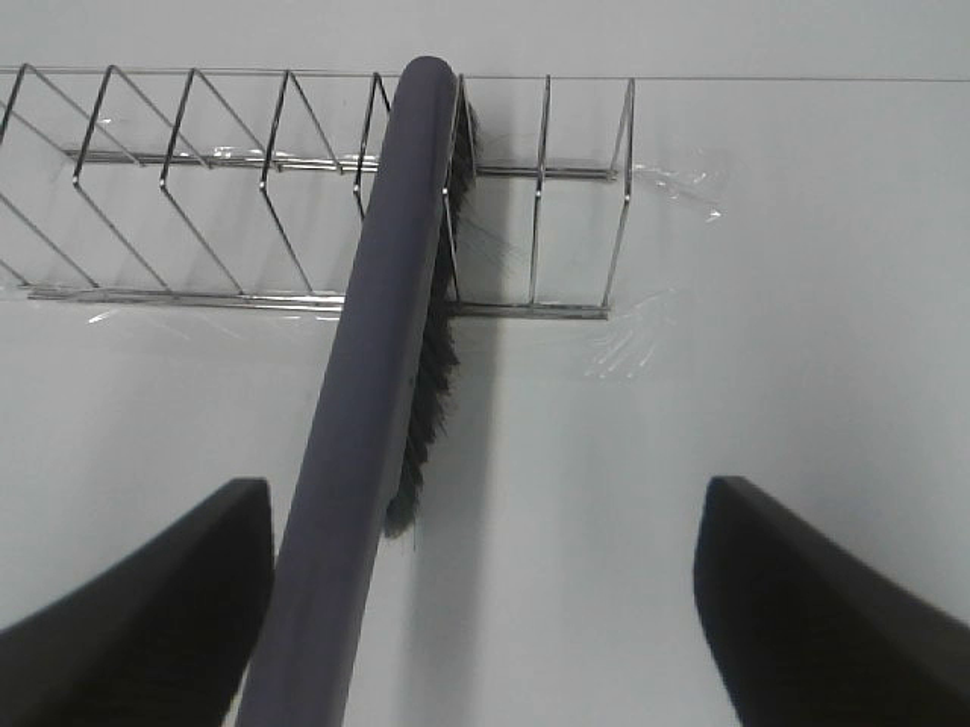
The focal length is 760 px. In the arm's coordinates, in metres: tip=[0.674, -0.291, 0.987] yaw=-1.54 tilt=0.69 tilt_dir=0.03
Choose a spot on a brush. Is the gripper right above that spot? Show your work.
Brush: pixel (372, 394)
Where the gripper would land: (473, 572)
Gap right in the picture ~ -0.035 m
Gap up in the picture ~ 0.053 m
Picture right, in the arm's axes = (cos(yaw), sin(yaw)) = (cos(-1.54), sin(-1.54)) = (0.031, -1.000)
Picture up, in the arm's axes = (-sin(yaw), cos(yaw)) = (1.000, 0.031)
Move = gap right * picture right + gap up * picture up = -0.035 * (0.031, -1.000) + 0.053 * (1.000, 0.031) = (0.052, 0.037) m
Target = tip + move = (0.674, -0.291) + (0.052, 0.037) = (0.726, -0.254) m
Length of the move = sqrt(0.052**2 + 0.037**2) = 0.064 m
Lined up (within 0.02 m)? 0.064 >= 0.02, so no
